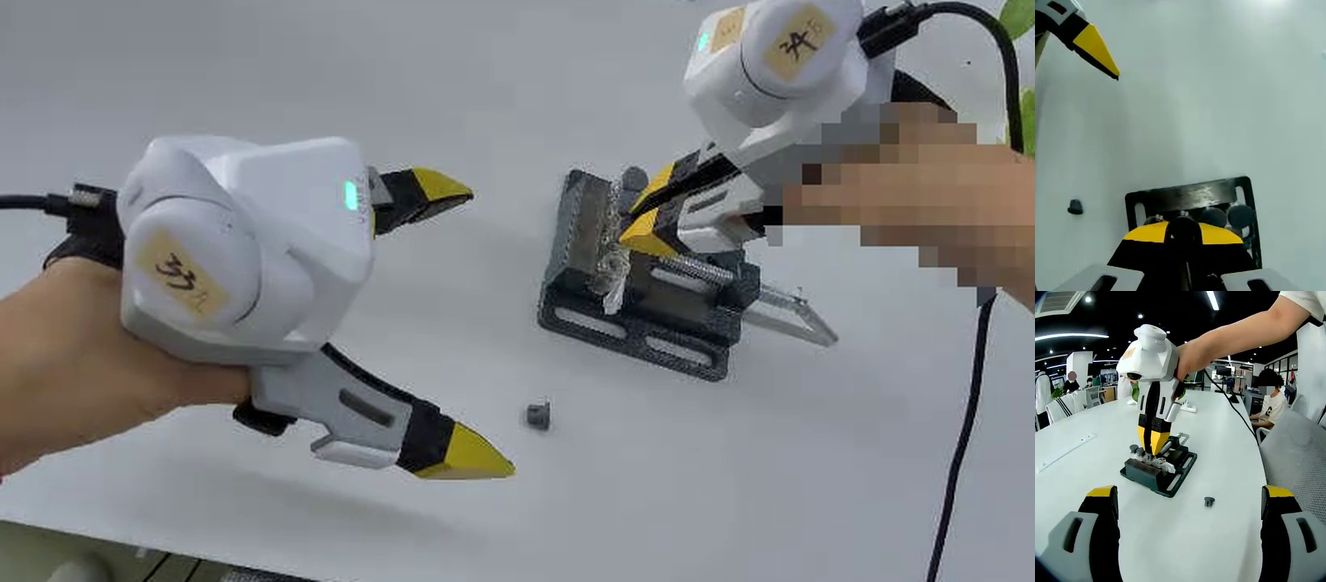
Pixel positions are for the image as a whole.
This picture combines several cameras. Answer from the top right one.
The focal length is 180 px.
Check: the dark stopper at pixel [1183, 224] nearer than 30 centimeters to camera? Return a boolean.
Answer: true
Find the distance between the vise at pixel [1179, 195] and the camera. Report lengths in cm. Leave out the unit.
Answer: 15.2
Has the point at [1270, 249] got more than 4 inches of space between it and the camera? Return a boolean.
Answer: true
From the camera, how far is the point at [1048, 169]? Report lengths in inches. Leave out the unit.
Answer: 7.9
